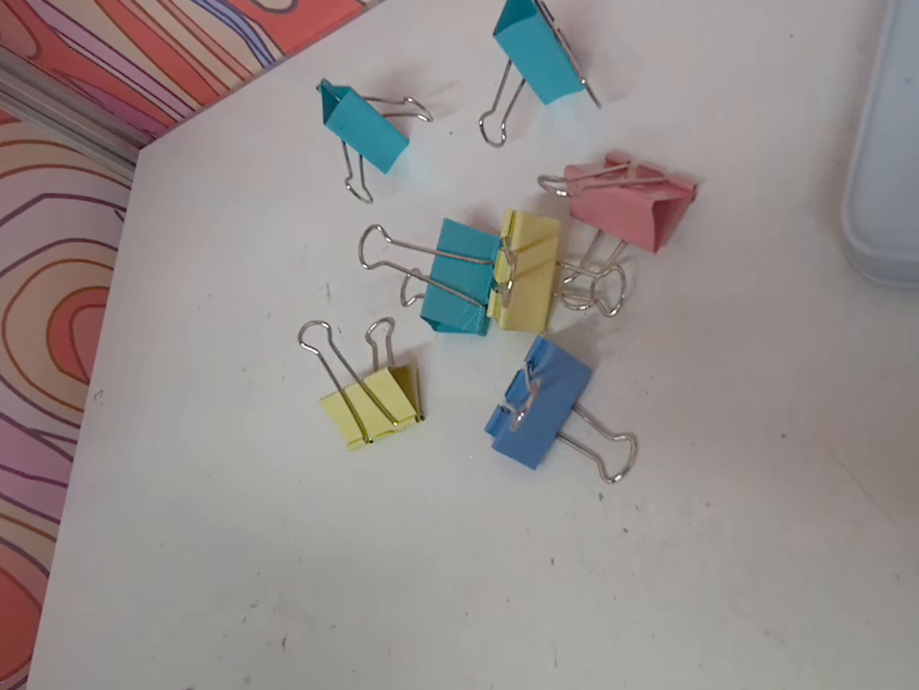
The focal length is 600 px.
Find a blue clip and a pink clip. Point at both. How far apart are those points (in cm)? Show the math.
Blue clip: at (545, 389), depth: about 27.2 cm
Pink clip: at (629, 197), depth: about 26.4 cm
Offset in the image plane: about 8.6 cm
Depth offset = 27.2 - 26.4 = 0.8 cm
Distance = sqrt(offset in the image plane^2 + depth offset^2) = sqrt(8.6^2 + 0.8^2) = 8.6 cm
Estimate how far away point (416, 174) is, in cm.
38.0
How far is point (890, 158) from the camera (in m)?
0.20
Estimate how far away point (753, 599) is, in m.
0.22
